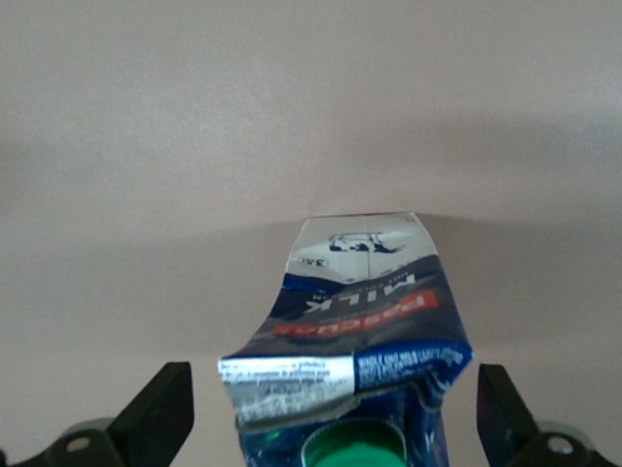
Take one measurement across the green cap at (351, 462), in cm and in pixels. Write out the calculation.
Real size ≈ 2.9 cm
Edge pixels: (303, 462), (404, 462)
Size in pixels = 404 − 303 = 101 px
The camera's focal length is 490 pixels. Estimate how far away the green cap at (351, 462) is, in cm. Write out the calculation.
Depth = focal length × real size / size in pixels = 490 × 2.9 / 101 = 14.1 cm
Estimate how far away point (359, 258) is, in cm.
21.7
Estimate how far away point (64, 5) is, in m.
0.294
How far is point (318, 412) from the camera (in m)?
0.129
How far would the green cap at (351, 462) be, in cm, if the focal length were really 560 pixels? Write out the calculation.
Depth = focal length × real size / size in pixels = 560 × 2.9 / 101 = 16.1 cm
